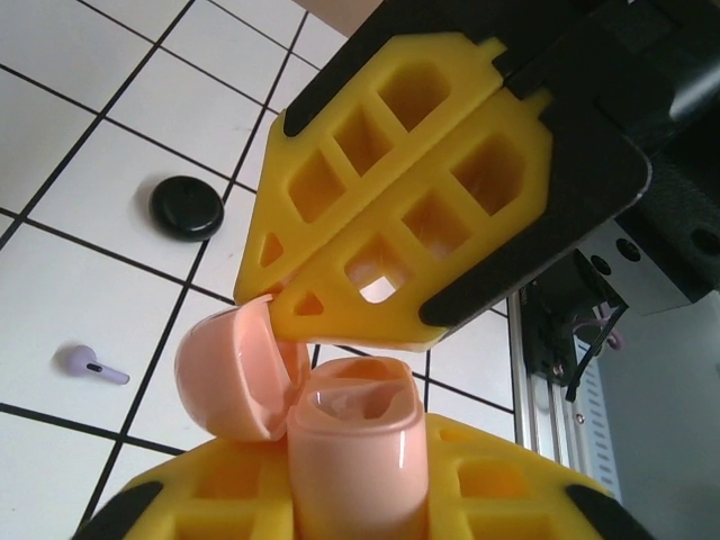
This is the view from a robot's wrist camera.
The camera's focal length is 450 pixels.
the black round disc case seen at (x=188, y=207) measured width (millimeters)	48
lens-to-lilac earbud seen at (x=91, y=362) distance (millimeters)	237
